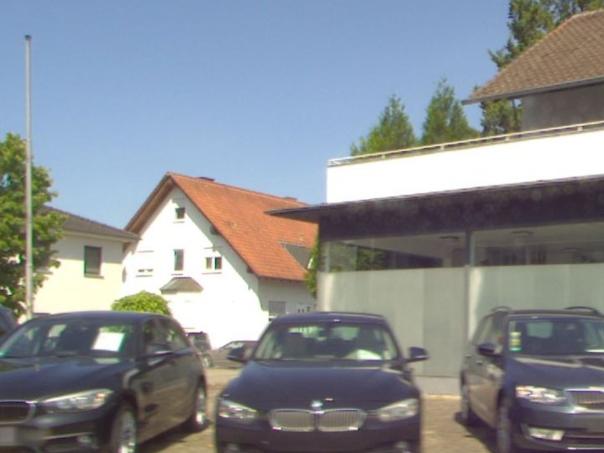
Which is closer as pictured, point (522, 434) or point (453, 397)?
point (522, 434)

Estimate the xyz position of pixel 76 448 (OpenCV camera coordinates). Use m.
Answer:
(-1.83, 1.77, 7.10)

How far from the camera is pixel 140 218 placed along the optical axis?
1984 inches

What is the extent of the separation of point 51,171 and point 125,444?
1205 cm

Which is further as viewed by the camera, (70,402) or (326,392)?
(70,402)

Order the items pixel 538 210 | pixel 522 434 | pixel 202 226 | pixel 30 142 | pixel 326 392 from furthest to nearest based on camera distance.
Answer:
1. pixel 202 226
2. pixel 30 142
3. pixel 538 210
4. pixel 522 434
5. pixel 326 392

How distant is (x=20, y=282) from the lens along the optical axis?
1864 centimetres

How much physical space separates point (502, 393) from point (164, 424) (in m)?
4.05

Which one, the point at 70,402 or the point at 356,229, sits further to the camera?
the point at 356,229

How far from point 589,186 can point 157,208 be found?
39676mm

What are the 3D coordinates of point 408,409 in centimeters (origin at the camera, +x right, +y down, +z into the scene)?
(88, 146, 674)

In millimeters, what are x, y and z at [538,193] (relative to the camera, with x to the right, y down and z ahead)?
(3994, -555, 13627)

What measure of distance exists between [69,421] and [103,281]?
32.3m

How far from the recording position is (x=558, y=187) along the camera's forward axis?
1321cm

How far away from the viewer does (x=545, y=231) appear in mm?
16890

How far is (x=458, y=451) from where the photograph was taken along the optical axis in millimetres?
8486

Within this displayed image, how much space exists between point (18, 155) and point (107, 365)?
36.7 ft

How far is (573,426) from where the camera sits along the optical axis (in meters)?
6.81

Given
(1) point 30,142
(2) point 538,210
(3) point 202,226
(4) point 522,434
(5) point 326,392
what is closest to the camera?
(5) point 326,392

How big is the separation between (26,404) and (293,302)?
39.8m

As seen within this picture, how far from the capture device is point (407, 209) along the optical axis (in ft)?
52.7

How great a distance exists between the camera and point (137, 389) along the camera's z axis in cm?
782

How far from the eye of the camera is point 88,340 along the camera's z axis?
1059cm
